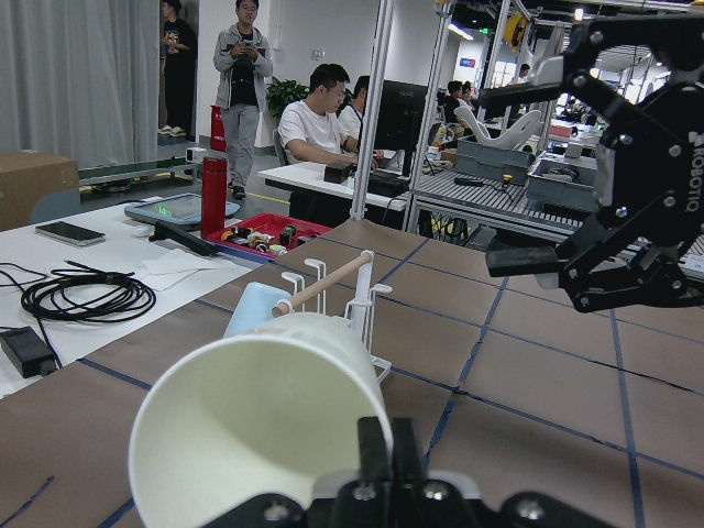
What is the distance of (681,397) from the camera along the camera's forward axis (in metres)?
0.827

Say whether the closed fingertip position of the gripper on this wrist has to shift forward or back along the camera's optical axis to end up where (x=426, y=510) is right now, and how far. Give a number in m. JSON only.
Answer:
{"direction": "back", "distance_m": 0.053}

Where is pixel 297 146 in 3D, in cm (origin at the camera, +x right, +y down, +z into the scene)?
(-29.8, -62.2, 265.9)

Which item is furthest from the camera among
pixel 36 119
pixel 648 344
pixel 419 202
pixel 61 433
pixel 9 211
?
pixel 36 119

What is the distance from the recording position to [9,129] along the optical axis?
339.7 centimetres

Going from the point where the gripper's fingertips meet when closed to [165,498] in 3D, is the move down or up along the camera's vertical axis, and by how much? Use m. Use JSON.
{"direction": "down", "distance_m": 0.021}

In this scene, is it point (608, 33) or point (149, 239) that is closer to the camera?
point (608, 33)

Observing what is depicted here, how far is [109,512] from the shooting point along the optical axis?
48.1cm

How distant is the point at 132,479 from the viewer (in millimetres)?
164

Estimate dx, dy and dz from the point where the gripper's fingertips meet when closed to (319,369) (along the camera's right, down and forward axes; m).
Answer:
(-0.027, -0.014, 0.055)

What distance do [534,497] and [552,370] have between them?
81.1cm

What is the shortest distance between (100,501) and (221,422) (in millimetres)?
381

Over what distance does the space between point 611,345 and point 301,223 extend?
3.011 feet

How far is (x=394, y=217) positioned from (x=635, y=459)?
1.519 meters

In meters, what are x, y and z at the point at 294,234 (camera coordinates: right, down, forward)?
(-0.171, -0.089, 1.443)

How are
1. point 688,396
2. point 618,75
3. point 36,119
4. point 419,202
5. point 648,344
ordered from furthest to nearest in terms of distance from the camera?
point 36,119 → point 419,202 → point 648,344 → point 688,396 → point 618,75

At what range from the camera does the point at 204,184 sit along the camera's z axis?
1339 millimetres

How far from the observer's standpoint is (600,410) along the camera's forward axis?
0.759 meters

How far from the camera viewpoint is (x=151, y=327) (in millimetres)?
793

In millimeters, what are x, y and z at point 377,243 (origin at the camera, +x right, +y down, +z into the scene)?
(60, -59, 1332)

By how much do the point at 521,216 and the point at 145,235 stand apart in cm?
129.0

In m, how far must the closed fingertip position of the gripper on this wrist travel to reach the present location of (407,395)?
0.585

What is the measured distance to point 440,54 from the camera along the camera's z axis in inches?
73.53

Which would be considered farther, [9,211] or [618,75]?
[9,211]

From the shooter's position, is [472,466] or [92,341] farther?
[92,341]

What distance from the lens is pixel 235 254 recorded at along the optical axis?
128.1 centimetres

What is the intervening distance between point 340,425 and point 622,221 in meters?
0.177
